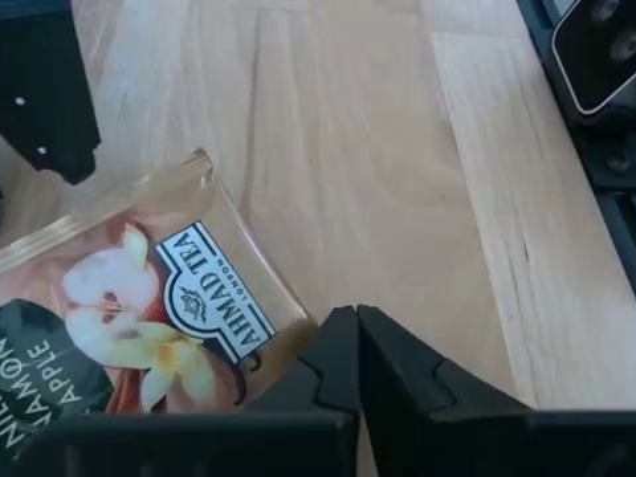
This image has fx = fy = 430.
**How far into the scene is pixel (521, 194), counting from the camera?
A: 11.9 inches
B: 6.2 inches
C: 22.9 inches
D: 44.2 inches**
B

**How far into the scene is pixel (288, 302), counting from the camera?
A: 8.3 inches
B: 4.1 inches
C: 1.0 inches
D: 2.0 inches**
B

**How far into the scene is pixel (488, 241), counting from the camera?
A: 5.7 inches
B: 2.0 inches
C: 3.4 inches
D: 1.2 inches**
A

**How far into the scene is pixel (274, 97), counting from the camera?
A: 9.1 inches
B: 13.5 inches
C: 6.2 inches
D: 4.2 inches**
C

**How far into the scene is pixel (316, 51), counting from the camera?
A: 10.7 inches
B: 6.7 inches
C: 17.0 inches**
B

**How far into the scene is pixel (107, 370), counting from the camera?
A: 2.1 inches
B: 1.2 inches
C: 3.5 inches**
C

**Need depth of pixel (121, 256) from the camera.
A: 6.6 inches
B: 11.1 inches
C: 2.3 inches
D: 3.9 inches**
D

